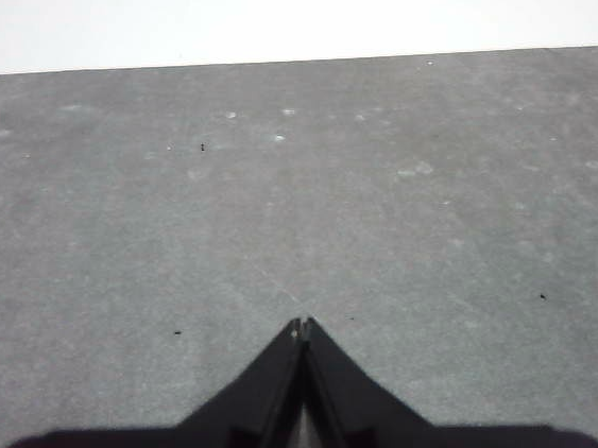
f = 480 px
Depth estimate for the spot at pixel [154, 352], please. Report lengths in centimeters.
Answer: 26.0 centimeters
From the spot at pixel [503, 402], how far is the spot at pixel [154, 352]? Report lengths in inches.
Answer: 7.1 inches
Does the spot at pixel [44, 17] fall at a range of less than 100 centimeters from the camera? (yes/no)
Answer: Yes
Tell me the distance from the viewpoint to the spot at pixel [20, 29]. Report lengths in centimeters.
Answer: 64.6 centimeters
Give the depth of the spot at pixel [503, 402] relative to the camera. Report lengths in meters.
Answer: 0.232 meters
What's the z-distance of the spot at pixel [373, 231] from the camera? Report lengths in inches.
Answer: 13.8 inches
